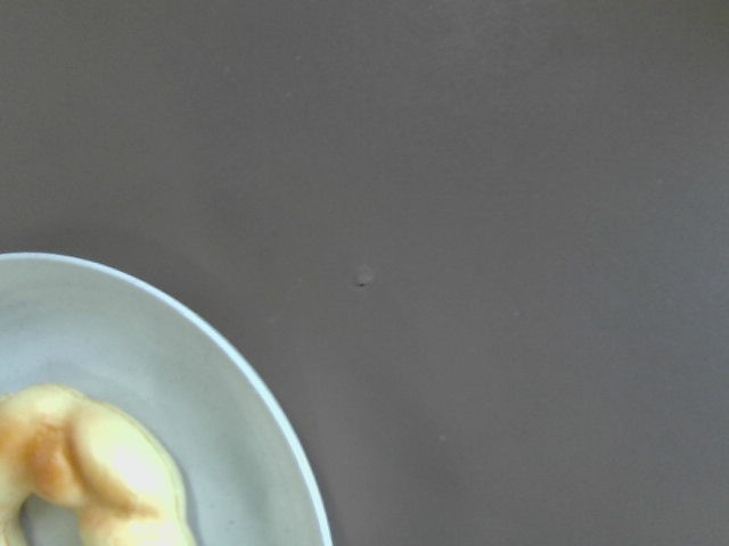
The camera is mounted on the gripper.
> how far apart the surface at x=366, y=380 and the surface at x=660, y=106
4.8 inches
> Is the surface at x=696, y=106 less than 10 inches from the camera? Answer yes or no.
yes
> how far away is the surface at x=660, y=106 from the camera in this shot
6.1 inches
